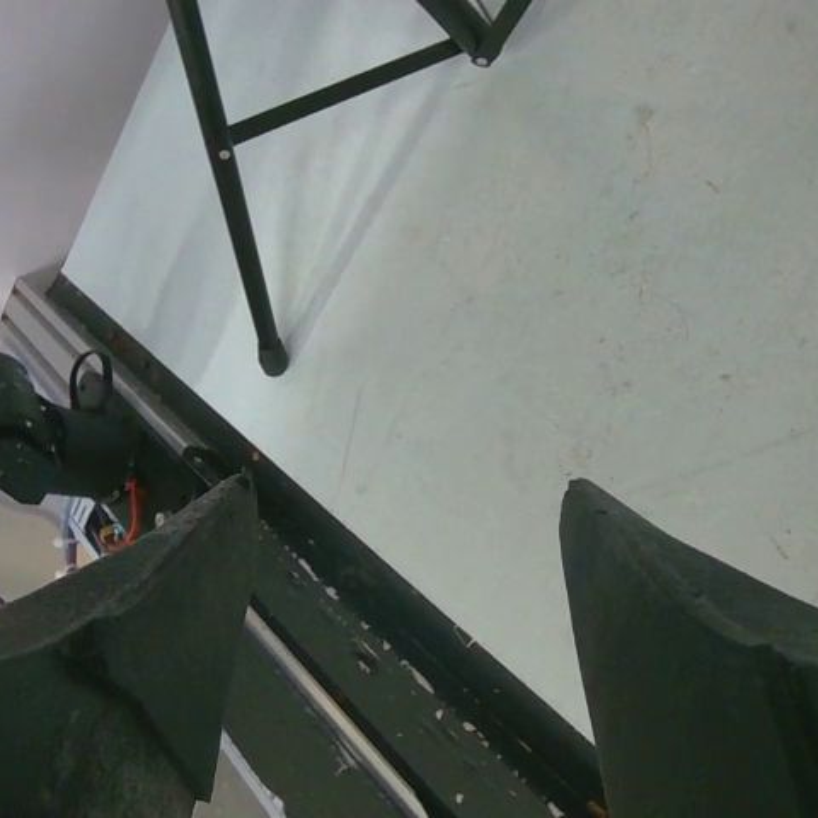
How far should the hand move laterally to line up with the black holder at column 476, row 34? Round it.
right 4 cm
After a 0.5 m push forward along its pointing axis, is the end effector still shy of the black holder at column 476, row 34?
no
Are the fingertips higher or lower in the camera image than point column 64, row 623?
higher
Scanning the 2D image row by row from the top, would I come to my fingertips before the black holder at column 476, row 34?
no
